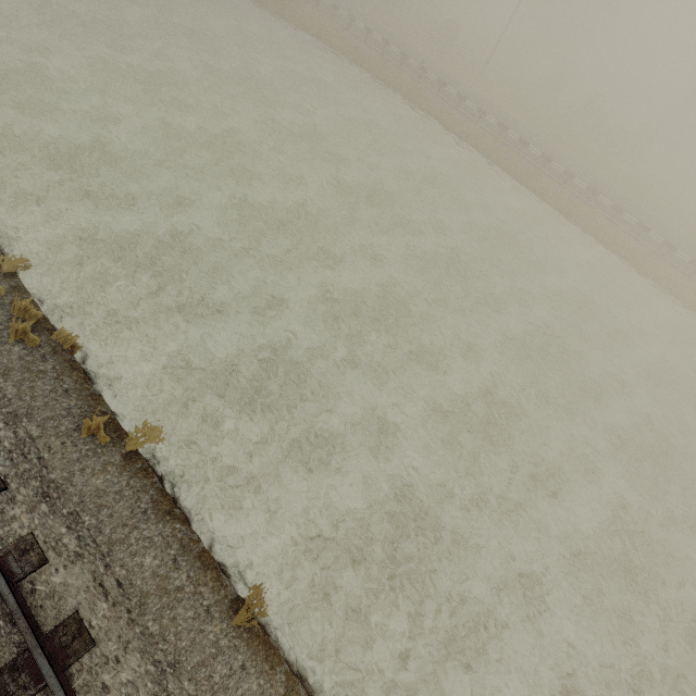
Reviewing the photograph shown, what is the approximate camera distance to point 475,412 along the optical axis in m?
11.5

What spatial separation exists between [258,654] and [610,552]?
10023 millimetres

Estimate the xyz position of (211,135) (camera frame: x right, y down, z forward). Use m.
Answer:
(-6.11, -9.51, 15.57)

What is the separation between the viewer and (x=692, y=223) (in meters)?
29.7

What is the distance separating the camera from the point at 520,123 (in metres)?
30.2

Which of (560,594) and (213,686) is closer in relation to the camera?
(213,686)

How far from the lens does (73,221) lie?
10578mm

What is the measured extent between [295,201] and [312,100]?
10456 mm

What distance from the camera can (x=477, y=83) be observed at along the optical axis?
33438 millimetres

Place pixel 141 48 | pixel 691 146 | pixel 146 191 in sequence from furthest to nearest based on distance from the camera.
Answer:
pixel 691 146, pixel 141 48, pixel 146 191

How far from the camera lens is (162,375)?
884 centimetres

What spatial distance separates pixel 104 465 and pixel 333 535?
4953 millimetres

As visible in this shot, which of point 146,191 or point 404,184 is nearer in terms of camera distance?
point 146,191

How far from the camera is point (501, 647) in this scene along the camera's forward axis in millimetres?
7824

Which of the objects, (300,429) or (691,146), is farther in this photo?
(691,146)

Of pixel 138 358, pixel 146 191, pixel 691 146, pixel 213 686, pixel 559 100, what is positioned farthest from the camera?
pixel 691 146

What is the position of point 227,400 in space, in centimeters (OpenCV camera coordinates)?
(-312, 137, 902)

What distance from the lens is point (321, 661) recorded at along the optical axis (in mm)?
6648

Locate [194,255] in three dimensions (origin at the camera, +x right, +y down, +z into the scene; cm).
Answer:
(-503, -304, 1138)
